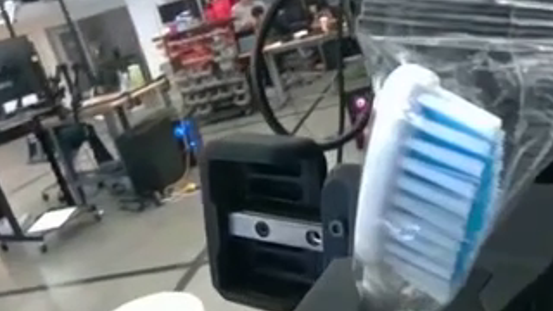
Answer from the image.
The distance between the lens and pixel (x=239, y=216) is 19.8 centimetres.
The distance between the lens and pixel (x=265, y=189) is 19.8 centimetres.
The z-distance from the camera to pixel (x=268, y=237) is 19.6 centimetres.
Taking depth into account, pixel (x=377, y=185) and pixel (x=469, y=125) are 1.6 centimetres apart.
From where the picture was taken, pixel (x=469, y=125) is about 7.7 centimetres away.
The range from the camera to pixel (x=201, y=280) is 314.5 centimetres.
